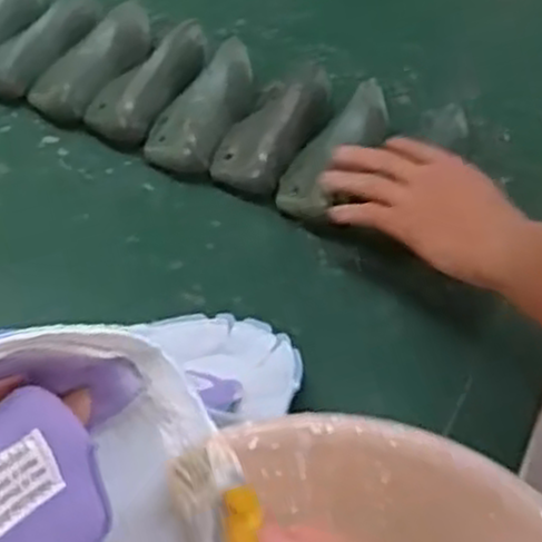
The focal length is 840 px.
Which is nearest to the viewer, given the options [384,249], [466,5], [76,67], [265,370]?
[265,370]

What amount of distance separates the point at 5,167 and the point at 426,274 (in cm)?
41.1

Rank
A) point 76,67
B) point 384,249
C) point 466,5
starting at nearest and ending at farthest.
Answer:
point 384,249 < point 76,67 < point 466,5

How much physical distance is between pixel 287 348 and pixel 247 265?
0.102 meters

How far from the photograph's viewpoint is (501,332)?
0.647 m

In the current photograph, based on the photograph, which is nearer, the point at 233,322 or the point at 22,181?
the point at 233,322

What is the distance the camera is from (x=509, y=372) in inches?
24.96

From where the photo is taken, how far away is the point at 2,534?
0.299 meters

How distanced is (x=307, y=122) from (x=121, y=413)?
0.486m

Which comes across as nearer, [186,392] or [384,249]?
[186,392]

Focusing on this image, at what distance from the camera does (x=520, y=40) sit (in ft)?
3.005

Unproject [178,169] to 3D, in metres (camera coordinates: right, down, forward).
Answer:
(-0.086, -0.095, 0.785)

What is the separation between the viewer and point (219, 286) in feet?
2.318

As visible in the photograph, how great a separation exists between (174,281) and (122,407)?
383 millimetres

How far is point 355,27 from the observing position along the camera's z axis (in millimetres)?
948

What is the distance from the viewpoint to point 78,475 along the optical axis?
318mm

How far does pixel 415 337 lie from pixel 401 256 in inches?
3.96

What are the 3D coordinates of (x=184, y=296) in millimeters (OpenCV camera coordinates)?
(-71, 20, 702)

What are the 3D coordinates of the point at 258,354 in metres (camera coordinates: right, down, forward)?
(-0.009, 0.062, 0.649)

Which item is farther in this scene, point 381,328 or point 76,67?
point 76,67

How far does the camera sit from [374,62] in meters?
0.900

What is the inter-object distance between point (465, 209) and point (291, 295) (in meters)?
0.162

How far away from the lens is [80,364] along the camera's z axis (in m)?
0.329
